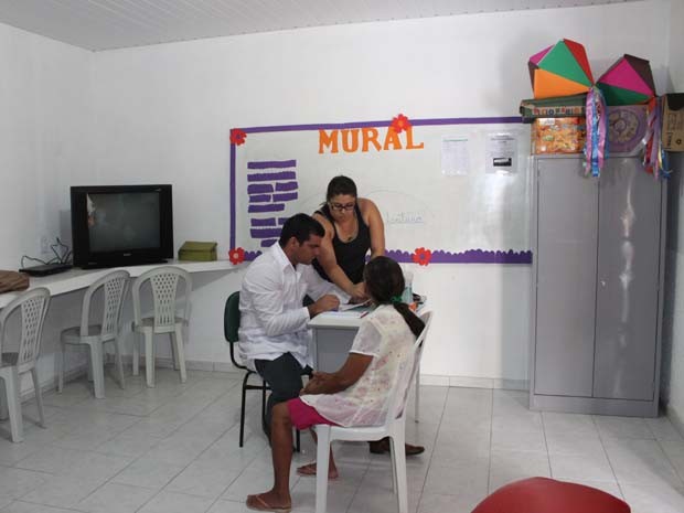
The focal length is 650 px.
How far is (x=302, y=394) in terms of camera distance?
9.30 ft

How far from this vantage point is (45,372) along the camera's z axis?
4691 millimetres

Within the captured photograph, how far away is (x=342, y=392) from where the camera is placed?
2684 mm

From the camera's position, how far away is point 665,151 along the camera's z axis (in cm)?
379

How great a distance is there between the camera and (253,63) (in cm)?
493

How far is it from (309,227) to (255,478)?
4.19ft

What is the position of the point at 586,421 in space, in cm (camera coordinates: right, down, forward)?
(148, 100, 396)

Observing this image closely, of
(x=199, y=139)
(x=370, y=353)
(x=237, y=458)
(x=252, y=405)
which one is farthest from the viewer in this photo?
(x=199, y=139)

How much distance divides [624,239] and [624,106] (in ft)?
2.63

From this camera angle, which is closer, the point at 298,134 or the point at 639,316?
the point at 639,316

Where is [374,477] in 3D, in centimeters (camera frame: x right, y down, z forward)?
(16, 110, 326)

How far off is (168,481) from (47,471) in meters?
0.66

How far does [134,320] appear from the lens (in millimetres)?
5023

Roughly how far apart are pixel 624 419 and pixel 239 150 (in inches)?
129

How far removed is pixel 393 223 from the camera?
4.72m

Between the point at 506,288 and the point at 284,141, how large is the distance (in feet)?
6.42

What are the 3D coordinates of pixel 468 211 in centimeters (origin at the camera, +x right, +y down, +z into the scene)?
(89, -32, 459)

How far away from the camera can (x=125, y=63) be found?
5.23 metres

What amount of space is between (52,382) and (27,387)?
0.23m

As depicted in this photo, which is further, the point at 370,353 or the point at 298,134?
the point at 298,134

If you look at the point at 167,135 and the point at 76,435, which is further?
the point at 167,135

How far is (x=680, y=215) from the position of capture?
154 inches

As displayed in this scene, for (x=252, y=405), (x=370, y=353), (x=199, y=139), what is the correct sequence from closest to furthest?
(x=370, y=353)
(x=252, y=405)
(x=199, y=139)
